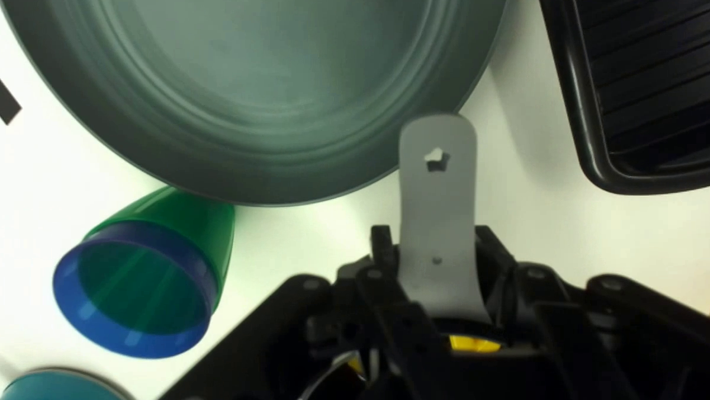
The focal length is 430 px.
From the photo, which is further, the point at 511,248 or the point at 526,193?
the point at 511,248

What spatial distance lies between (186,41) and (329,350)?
0.21m

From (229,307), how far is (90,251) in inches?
5.69

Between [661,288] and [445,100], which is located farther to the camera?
[661,288]

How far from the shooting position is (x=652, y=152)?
0.863 ft

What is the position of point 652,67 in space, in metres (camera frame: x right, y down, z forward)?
(0.170, -0.075, 0.250)

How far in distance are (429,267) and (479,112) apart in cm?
14.3

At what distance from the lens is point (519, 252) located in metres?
0.31

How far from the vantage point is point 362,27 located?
24.4cm

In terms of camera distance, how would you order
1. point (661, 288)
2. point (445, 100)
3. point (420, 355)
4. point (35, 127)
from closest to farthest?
point (420, 355), point (445, 100), point (35, 127), point (661, 288)

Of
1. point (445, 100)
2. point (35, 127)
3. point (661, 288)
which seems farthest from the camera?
point (661, 288)

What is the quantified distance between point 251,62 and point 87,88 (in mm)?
91

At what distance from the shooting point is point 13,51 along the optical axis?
10.19 inches

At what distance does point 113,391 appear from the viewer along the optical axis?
38.7 cm

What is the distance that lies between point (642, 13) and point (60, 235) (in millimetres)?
404

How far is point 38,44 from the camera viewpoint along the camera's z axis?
0.22 meters

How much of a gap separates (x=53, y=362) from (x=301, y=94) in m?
0.34

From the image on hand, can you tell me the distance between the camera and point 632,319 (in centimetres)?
11.0

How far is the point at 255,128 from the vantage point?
0.27 m

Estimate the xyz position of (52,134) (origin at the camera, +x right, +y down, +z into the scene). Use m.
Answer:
(-0.199, -0.043, 0.283)

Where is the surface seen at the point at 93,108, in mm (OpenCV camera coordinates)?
(-146, -51, 240)

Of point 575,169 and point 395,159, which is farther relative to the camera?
point 575,169

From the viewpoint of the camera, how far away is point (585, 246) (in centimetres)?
30.8
